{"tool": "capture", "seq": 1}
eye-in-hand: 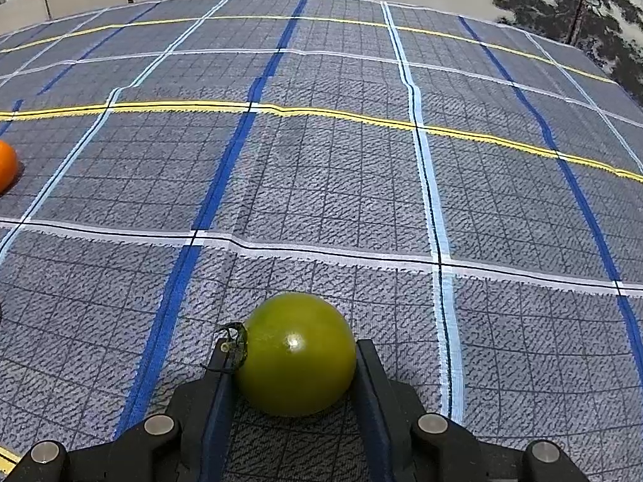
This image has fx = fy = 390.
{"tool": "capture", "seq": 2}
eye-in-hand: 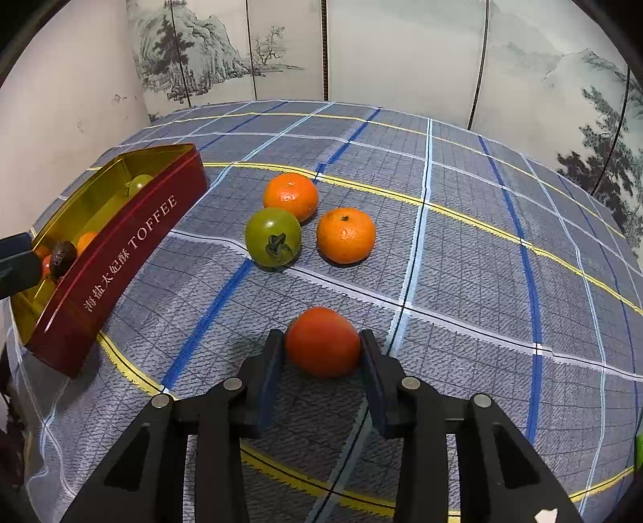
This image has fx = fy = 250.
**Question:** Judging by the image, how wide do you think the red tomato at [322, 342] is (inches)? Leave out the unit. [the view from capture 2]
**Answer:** 1.4

